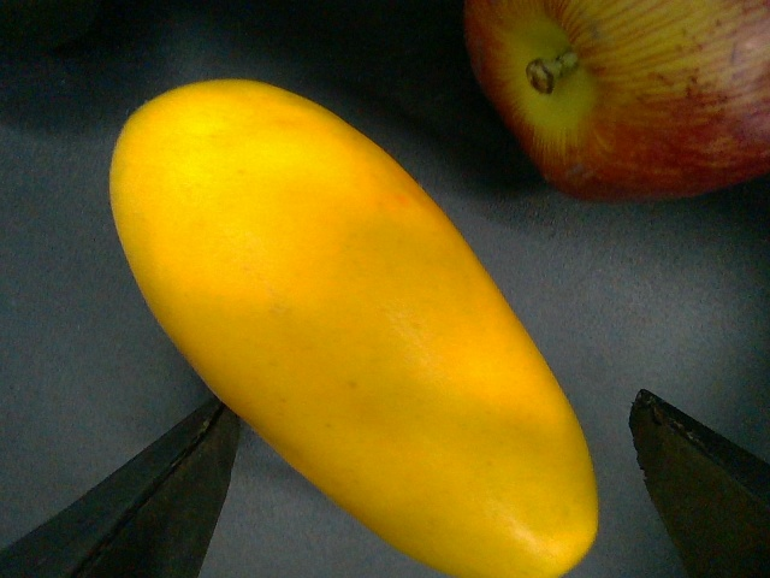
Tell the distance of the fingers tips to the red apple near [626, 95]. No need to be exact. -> Measured from the fingertips, the red apple near [626, 95] is 7 centimetres away.
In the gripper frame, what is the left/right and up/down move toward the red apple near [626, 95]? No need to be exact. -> The sideways and vertical offset from the gripper's axis to the red apple near [626, 95] is 3 centimetres right and 6 centimetres up.
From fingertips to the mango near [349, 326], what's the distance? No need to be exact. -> The gap between the jaw tips and the mango near [349, 326] is about 3 centimetres.
